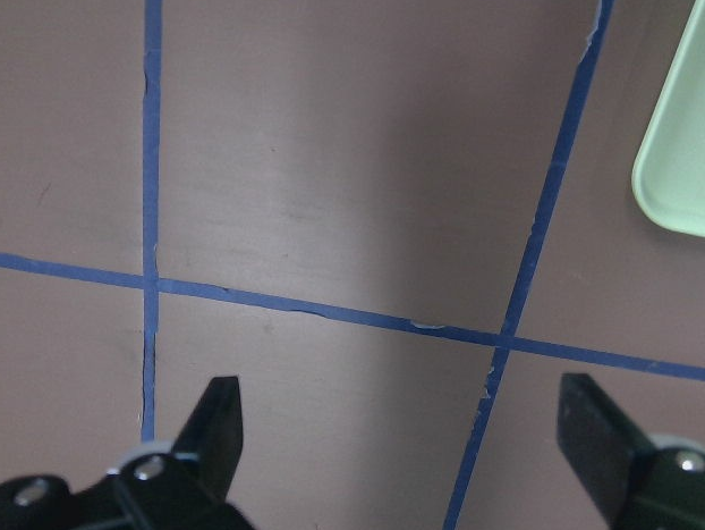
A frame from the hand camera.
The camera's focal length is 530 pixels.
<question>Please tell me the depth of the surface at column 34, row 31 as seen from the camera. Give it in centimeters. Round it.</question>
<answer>I'd estimate 30 cm.</answer>
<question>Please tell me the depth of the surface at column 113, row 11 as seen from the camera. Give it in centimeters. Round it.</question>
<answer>I'd estimate 30 cm.</answer>
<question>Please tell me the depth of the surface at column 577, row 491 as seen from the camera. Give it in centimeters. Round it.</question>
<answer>I'd estimate 39 cm.</answer>
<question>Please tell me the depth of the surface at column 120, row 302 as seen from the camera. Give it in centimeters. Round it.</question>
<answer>I'd estimate 36 cm.</answer>
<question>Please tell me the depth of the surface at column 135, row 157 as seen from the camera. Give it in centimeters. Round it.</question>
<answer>I'd estimate 33 cm.</answer>
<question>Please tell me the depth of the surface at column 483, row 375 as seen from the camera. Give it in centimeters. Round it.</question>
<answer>I'd estimate 36 cm.</answer>
